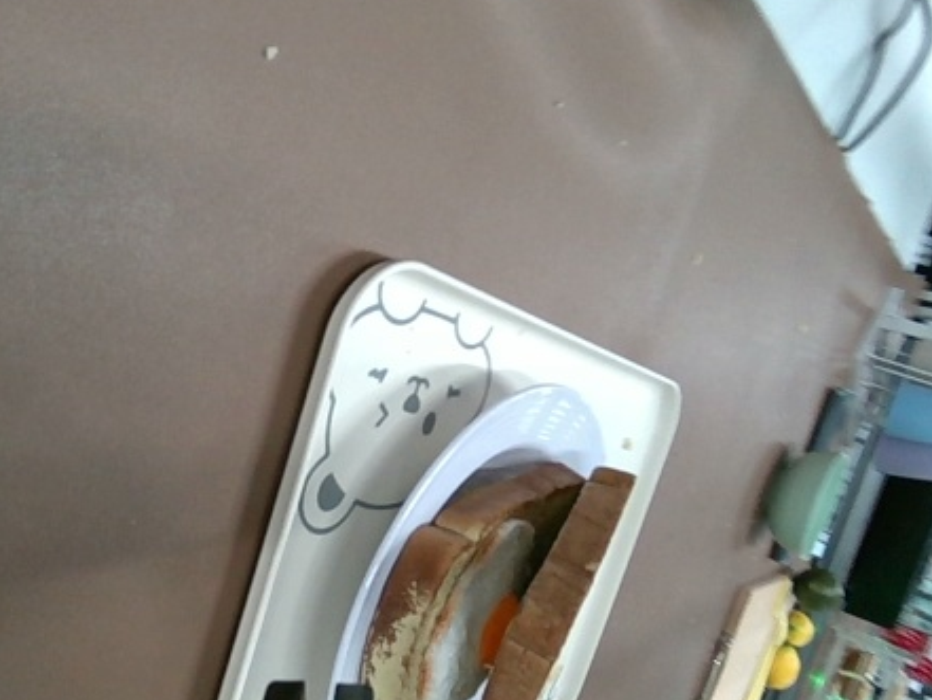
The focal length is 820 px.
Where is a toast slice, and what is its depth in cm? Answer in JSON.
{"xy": [531, 643], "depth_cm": 28.5}
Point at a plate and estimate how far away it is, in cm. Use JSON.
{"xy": [546, 421], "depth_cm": 37.5}
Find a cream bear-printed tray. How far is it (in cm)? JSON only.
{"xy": [419, 356], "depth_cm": 34.1}
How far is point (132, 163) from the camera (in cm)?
21.8
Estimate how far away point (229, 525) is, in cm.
28.9
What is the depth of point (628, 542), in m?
0.595
